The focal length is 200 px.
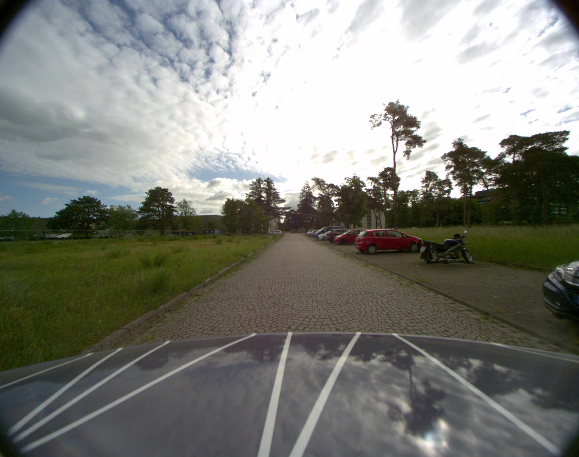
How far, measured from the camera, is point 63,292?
4.62 meters

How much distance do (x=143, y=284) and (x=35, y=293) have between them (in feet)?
6.60

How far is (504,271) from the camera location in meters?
7.35

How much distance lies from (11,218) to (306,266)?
125 m

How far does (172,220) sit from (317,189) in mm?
55175

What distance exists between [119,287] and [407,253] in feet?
46.5

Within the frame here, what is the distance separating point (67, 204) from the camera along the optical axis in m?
75.7

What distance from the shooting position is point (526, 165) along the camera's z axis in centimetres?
3876

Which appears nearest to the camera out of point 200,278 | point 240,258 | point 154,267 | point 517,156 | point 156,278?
point 156,278

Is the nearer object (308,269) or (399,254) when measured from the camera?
(308,269)

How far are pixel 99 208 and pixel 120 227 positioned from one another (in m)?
10.7

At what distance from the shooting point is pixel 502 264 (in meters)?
7.73

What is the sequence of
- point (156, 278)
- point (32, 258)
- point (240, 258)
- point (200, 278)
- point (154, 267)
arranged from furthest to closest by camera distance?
point (32, 258)
point (240, 258)
point (154, 267)
point (200, 278)
point (156, 278)

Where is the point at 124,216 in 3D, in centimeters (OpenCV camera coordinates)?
(-6235, -535, 7623)

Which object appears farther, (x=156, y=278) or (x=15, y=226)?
(x=15, y=226)

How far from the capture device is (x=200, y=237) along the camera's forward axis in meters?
33.9

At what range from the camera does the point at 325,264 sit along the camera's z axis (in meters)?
9.53

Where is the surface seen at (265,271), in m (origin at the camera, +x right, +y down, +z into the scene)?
(-1.03, 1.67, 8.30)

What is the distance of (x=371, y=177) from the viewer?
77.3 m

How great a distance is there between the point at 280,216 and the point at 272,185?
12.5 metres

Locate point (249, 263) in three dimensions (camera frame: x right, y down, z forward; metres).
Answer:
(-2.24, 1.77, 10.99)

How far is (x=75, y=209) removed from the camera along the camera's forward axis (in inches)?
2817

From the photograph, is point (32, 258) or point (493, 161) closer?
point (32, 258)
